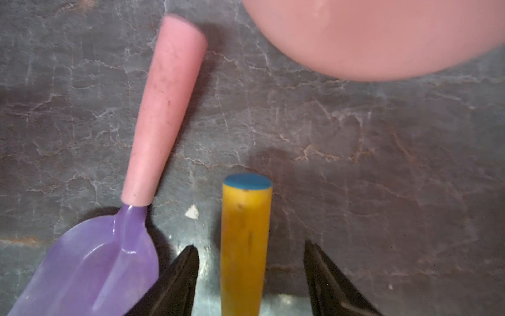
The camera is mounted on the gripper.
Prompt: What is the depth value of the purple blade seen at <95, 273>?
Response: Estimated at 111 millimeters.

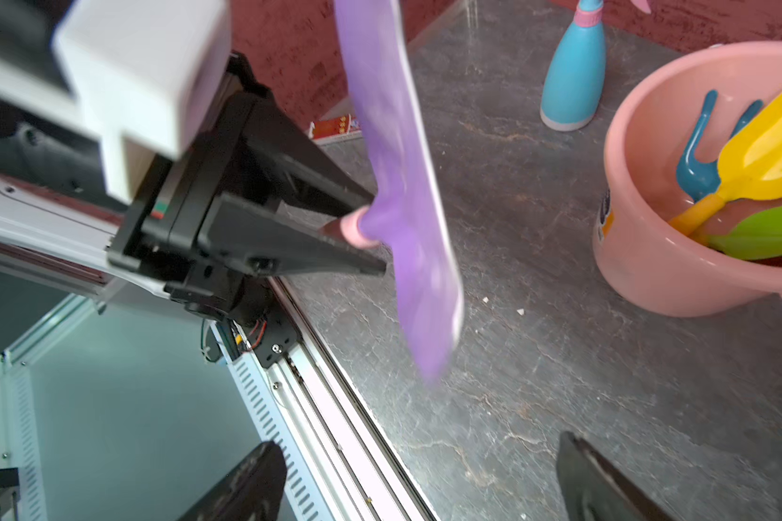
Prompt: What is the depth value of the pink bucket seen at <673, 276>?
Response: Estimated at 281 millimeters.

